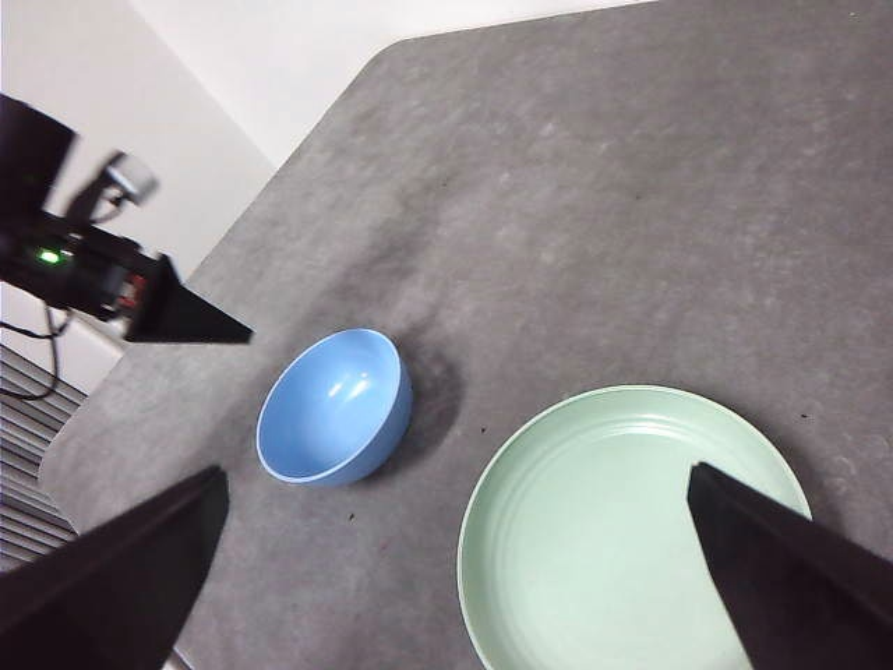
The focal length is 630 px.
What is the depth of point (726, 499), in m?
0.106
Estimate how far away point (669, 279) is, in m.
0.466
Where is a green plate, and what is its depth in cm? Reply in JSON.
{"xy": [583, 572], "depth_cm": 37.2}
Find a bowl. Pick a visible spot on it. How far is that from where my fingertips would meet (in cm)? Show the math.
Where the fingertips would meet: pixel (462, 484), depth ≈ 12.3 cm
Bowl: pixel (332, 419), depth ≈ 53.6 cm
Ahead = object depth - fingertip depth = 53.6 - 12.3 = 41.3 cm
Right of the fingertips ≈ -10.7 cm
Down from the fingertips ≈ 4.4 cm
Total distance = √(ahead² + right² + down²) = √(41.3² + (-10.7)² + 4.4²) = 42.9 cm
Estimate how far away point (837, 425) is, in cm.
35.5
